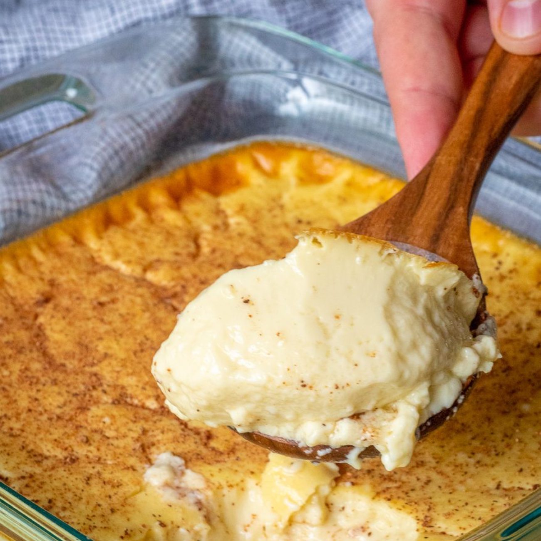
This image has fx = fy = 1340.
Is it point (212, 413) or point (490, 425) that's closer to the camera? point (212, 413)
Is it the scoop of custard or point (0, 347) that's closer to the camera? the scoop of custard
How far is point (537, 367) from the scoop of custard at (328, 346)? roughly 114 millimetres
